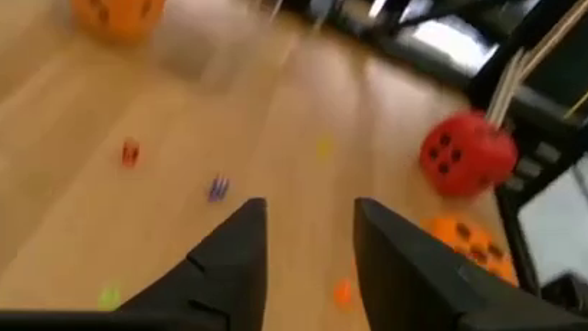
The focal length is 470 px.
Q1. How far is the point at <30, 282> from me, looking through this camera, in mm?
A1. Estimated at 298 millimetres.

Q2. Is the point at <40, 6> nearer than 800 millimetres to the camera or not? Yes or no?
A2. Yes.

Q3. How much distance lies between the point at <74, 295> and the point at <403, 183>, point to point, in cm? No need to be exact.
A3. Best guess: 37 centimetres.

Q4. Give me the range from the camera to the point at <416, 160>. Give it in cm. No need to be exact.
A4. It's roughly 59 centimetres from the lens.

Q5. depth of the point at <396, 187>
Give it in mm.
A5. That's 537 millimetres.

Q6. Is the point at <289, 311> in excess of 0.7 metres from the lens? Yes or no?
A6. No.

